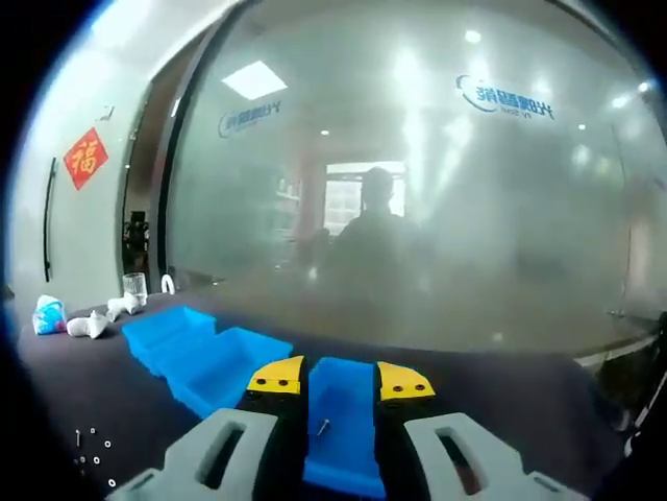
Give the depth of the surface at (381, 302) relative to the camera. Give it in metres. approx. 0.416 meters
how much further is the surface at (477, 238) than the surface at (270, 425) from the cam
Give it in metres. approx. 0.297 meters
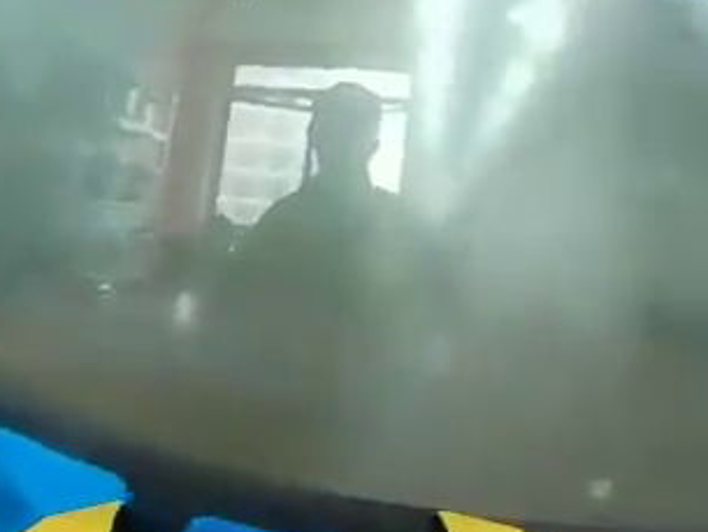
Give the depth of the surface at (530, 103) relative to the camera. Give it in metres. approx. 0.361 meters
